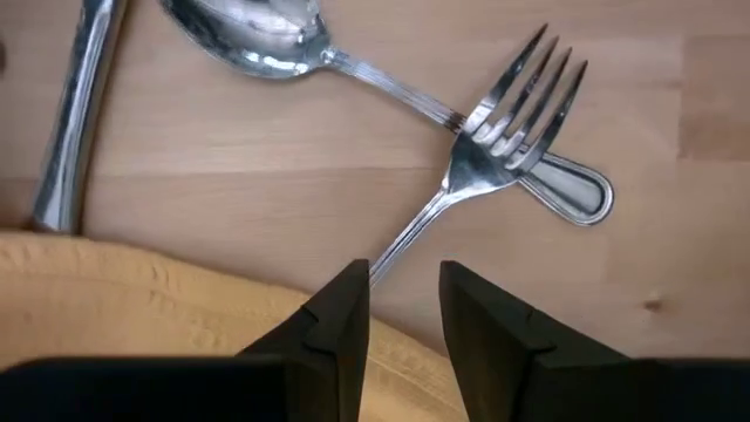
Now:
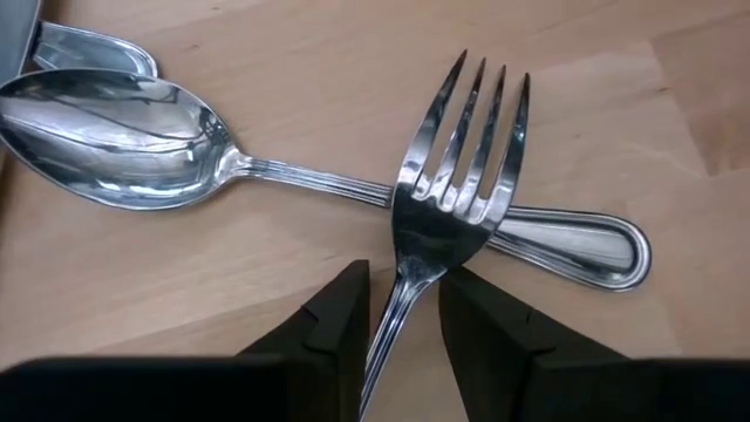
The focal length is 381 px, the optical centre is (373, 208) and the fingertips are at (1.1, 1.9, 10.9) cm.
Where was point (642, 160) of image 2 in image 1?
[636, 136]
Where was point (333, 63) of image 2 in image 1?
out of view
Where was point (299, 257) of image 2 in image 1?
[362, 141]
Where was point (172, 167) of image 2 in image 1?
[286, 46]
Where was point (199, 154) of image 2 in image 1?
[307, 39]
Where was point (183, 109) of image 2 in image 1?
[304, 2]
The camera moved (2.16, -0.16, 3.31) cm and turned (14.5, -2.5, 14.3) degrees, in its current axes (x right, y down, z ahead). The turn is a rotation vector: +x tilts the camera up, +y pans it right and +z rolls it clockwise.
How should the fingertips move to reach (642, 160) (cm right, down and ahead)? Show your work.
Same point in image 1: (636, 136)
Lens distortion: small
With the camera's turn undone = (636, 136) rotated by (-14.5, 2.5, -14.3) degrees = (637, 167)
Shift in y = 167 - 160 = 7 px, too small to triangulate
Estimated depth ~ 11.0 cm
Right of the camera = (x - centre x) * depth / focal length = (642 - 373) * 11.0 / 381 = 7.8 cm
Down from the camera = (y - centre y) * depth / focal length = (160 - 208) * 11.0 / 381 = -1.4 cm
From the fingertips = (right, down, depth) - fingertips = (7.8, -1.4, 11.0) - (1.1, 1.9, 10.9) = (6.7, -3.3, 0.1) cm
Between the fingers? no
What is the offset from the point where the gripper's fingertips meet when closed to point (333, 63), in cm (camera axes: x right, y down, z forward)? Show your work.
Same point in image 1: out of view, so can't triangulate
Estimated depth ~ 12.0 cm
Right of the camera = (x - centre x) * depth / focal length = (333 - 373) * 12.0 / 381 = -1.3 cm
Down from the camera = (y - centre y) * depth / focal length = (63 - 208) * 12.0 / 381 = -4.6 cm
From the fingertips = (right, down, depth) - fingertips = (-1.3, -4.6, 12.0) - (1.1, 1.9, 10.9) = (-2.4, -6.5, 1.1) cm
Between the fingers? no
